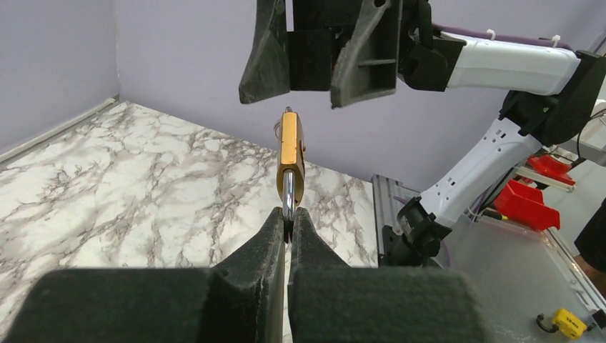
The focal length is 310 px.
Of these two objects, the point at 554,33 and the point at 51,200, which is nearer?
the point at 51,200

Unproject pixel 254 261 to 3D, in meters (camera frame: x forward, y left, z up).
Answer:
(0.083, 0.014, -0.023)

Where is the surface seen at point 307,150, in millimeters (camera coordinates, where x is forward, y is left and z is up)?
(866, -5, 69)

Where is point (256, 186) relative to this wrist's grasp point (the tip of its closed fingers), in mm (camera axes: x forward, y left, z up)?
(553, 103, -6)

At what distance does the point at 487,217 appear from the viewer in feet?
2.930

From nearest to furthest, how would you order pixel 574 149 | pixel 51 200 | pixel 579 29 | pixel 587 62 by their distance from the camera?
pixel 587 62 → pixel 51 200 → pixel 579 29 → pixel 574 149

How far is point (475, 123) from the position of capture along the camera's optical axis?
76.3 cm

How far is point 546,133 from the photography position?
0.420m

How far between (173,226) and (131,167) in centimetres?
18.2

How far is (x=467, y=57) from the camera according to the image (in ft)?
1.121

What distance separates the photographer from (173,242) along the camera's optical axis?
1.693 feet

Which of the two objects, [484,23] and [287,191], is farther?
[484,23]

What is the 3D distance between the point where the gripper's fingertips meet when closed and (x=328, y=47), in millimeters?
162

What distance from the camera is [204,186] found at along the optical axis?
651 mm

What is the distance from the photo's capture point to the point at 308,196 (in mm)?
730

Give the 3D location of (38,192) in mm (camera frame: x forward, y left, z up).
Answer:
(516, 451, -29)

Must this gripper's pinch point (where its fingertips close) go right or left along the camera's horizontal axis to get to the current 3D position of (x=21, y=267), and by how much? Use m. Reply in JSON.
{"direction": "left", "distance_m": 0.376}

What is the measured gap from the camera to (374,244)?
0.663 m

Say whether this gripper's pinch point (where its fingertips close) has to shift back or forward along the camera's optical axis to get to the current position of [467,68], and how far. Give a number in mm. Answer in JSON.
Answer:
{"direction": "forward", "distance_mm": 200}

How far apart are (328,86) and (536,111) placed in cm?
33.6

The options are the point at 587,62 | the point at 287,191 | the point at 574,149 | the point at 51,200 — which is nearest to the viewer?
the point at 287,191

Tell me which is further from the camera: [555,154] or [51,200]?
[555,154]

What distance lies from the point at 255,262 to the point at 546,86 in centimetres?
46.6

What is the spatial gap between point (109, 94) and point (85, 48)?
15.2 centimetres

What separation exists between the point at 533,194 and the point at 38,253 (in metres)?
1.210

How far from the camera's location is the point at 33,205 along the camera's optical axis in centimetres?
49.3

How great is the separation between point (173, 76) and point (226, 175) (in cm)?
32.7
